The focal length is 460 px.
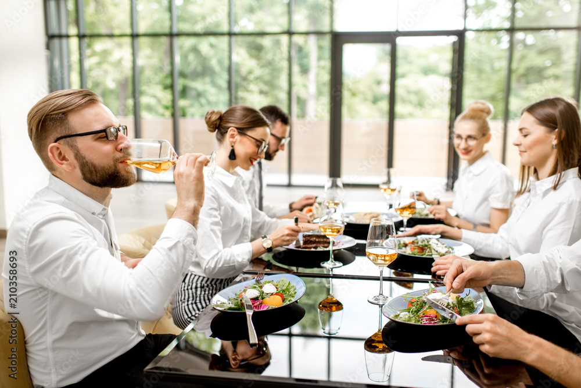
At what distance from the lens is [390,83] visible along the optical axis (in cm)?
790

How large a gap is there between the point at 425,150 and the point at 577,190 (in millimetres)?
6533

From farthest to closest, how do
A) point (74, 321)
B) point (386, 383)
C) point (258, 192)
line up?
point (258, 192) → point (74, 321) → point (386, 383)

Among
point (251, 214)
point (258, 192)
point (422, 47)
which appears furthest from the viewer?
point (422, 47)

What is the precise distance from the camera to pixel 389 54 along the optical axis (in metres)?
7.80

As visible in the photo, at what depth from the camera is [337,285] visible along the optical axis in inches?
63.1

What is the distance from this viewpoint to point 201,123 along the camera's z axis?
8.66 m

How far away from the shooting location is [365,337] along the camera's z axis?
1.19 metres

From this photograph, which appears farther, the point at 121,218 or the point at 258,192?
the point at 121,218

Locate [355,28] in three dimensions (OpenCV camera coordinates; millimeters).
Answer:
(1094, -2787, 7820)

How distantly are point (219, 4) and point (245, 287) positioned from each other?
24.7 feet

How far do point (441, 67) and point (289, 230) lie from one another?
676cm

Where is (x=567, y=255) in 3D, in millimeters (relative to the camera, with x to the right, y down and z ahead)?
(952, 210, 1593)

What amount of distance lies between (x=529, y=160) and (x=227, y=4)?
22.7 feet

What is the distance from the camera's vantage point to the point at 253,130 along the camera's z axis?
2330mm

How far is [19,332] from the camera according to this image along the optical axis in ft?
4.05

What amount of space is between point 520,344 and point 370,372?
365mm

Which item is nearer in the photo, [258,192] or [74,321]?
[74,321]

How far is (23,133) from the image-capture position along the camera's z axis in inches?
230

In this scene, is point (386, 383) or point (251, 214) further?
point (251, 214)

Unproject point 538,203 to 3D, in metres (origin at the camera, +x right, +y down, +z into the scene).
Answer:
(1.09, 0.04, 2.04)

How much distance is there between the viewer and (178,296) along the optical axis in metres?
2.07

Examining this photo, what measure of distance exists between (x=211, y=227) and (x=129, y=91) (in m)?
7.47
